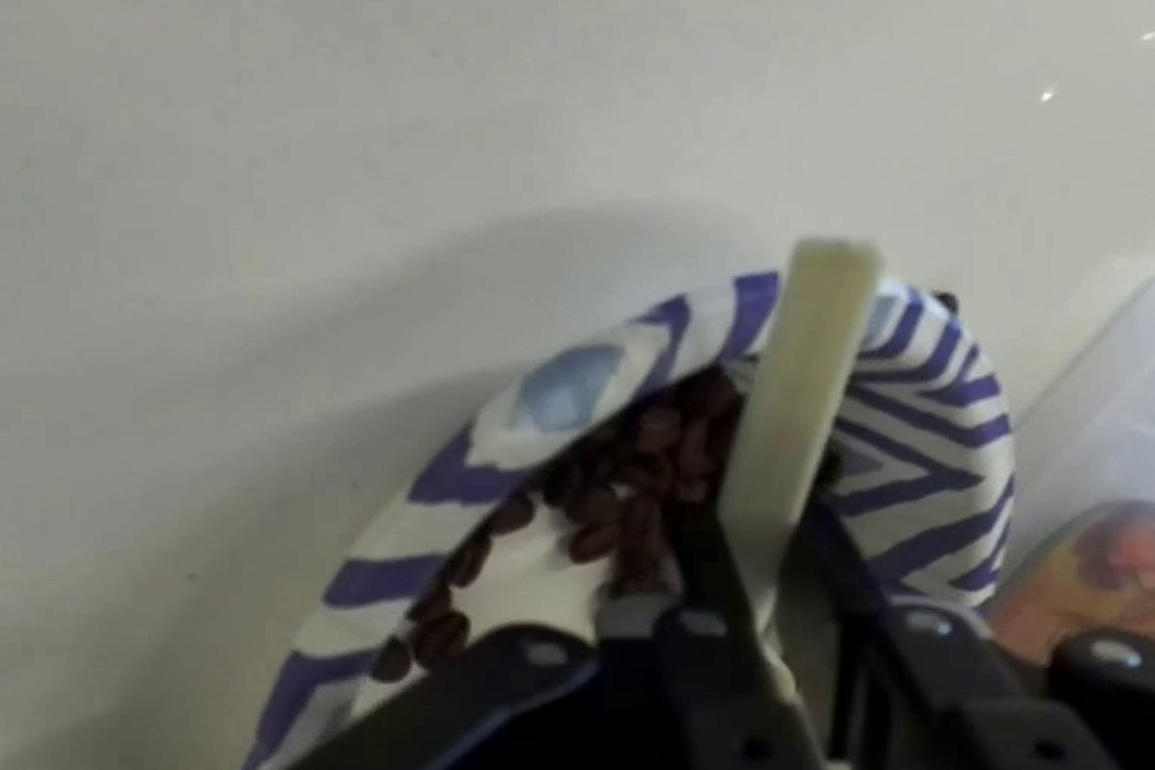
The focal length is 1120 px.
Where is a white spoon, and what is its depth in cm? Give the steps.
Location: (803, 369)
Opposite edges: (742, 413), (826, 440)
Apparent span = √((826 - 742)² + (440 - 413)²) = 88 px
Actual span ≈ 1.2 cm
Depth = focal length × actual span / apparent span = 1120 × 1.2 / 88 = 15.3 cm
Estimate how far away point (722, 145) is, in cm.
17.5
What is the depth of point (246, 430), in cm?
15.4
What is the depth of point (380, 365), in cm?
16.1
